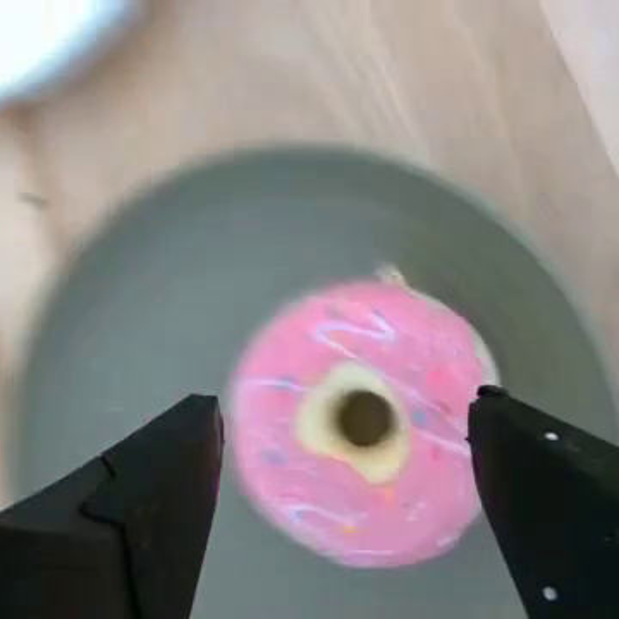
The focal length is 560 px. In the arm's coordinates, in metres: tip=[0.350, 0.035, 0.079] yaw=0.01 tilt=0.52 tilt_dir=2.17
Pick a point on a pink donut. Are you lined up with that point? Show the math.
Pink donut: pixel (370, 327)
Where the gripper would land: (381, 391)
Offset right in the image: about -0.003 m
Offset up in the image: about 0.017 m
Image right, in the arm's axes = (cos(yaw), sin(yaw)) = (cos(0.01), sin(0.01)) = (1.000, 0.010)
Image up, in the arm's axes = (-sin(yaw), cos(yaw)) = (-0.010, 1.000)
Move = offset right * image right + offset up * image up = -0.003 * (1.000, 0.010) + 0.017 * (-0.010, 1.000) = (-0.003, 0.017) m
Target = tip + move = (0.350, 0.035) + (-0.003, 0.017) = (0.347, 0.052) m
Length of the move = sqrt((-0.003)^2 + 0.017^2) = 0.017 m
Lined up (within 0.02 m)? 0.017 < 0.02, so yes
